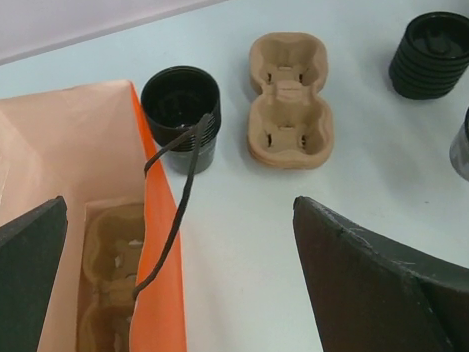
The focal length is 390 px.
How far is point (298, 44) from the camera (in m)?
0.559
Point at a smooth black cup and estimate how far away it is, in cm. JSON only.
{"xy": [440, 44], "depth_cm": 51.7}
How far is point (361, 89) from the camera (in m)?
0.577
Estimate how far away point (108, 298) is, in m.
0.437
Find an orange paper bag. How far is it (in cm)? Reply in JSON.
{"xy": [77, 144], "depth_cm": 34.5}
